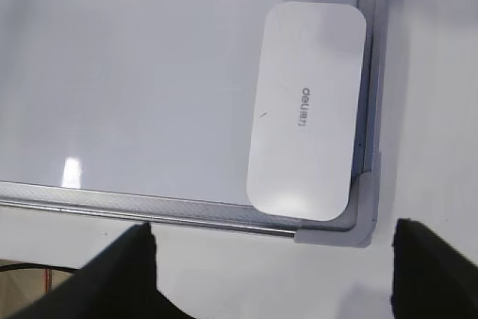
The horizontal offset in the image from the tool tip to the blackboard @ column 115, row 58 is 10.7 centimeters to the left.
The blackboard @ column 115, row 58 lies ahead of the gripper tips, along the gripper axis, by 23.2 centimeters.
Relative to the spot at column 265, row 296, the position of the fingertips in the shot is higher.
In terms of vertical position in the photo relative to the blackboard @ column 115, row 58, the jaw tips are further down.
